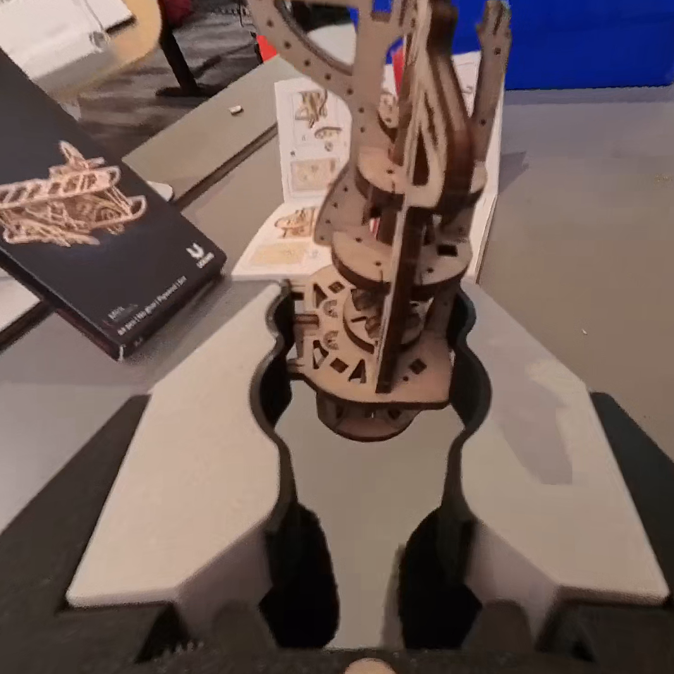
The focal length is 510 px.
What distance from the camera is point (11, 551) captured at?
2.76 inches

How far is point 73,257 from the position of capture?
298 mm

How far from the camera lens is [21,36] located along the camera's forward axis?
0.351 meters

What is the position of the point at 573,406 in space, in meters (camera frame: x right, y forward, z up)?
(0.043, 0.088, -0.012)

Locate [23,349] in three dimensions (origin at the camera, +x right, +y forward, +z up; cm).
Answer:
(-20.9, 36.2, -0.8)

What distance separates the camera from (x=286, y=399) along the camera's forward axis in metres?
0.111

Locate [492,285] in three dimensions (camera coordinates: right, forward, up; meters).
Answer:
(0.087, 0.275, 0.029)

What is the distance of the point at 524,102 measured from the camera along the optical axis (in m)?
0.413

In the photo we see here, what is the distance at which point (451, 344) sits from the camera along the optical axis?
12.2cm

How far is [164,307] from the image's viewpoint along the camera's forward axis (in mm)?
311

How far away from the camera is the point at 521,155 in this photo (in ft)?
1.176

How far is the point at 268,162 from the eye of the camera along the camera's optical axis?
1.545ft
